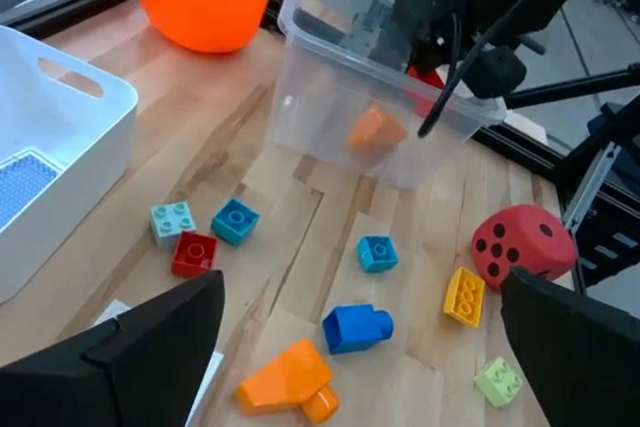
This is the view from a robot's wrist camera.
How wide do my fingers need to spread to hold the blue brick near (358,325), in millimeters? 38
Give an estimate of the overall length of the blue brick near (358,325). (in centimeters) 6.2
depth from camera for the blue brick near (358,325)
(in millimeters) 326
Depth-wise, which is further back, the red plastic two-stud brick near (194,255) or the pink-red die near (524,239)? pink-red die
